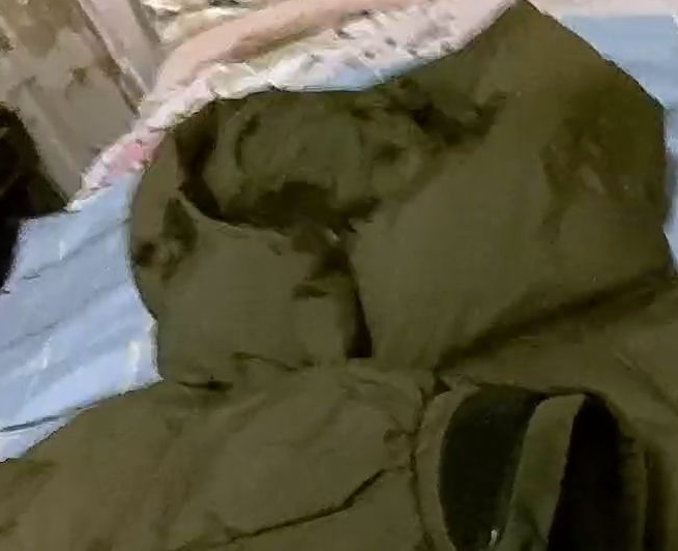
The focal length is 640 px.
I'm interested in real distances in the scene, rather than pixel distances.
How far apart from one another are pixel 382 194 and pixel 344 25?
31.72 inches

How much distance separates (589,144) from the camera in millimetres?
281

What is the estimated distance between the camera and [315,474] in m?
0.266

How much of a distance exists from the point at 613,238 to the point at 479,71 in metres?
0.131

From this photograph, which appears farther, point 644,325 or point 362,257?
point 362,257

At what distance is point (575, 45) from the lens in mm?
330

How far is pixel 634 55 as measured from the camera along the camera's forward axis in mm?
491

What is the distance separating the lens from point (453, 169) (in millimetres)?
284

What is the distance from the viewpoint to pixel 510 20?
37.4cm

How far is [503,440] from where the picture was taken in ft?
0.418

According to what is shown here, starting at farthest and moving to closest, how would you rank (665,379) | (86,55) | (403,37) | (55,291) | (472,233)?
(86,55), (403,37), (55,291), (472,233), (665,379)

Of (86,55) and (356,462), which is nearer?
(356,462)

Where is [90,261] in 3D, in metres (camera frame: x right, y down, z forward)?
(-0.293, -0.029, 0.715)

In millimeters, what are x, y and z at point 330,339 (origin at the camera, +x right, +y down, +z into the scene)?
(-4, 28, 280)

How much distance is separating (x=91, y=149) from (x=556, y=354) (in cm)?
169.2

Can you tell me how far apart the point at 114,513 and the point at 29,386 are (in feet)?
0.981

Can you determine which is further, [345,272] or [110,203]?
[110,203]

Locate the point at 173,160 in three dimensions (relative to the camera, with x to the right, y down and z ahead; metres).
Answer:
(-0.108, -0.076, 0.399)

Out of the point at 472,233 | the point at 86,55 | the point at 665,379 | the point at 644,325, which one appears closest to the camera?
the point at 665,379

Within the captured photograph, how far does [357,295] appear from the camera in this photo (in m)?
0.278

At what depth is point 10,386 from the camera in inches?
22.85

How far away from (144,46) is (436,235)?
1.517 metres

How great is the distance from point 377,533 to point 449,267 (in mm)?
112
